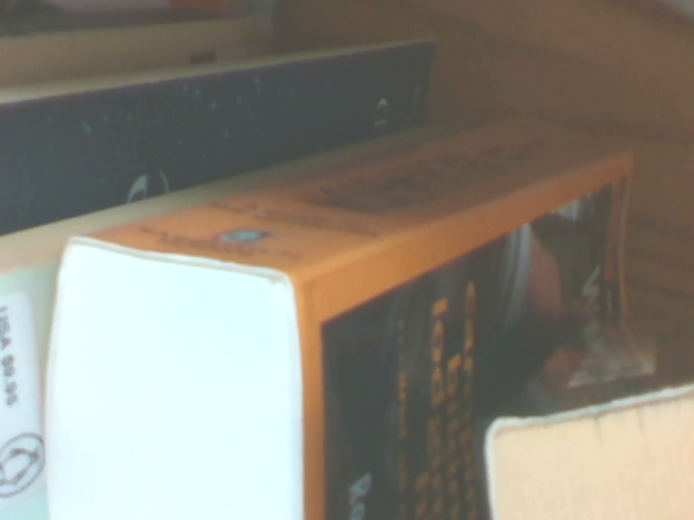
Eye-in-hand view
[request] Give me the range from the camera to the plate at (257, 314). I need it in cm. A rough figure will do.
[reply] No plate in this image
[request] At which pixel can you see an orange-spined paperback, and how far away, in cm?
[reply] (456, 441), 21 centimetres
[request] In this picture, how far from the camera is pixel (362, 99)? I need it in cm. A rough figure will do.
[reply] 35
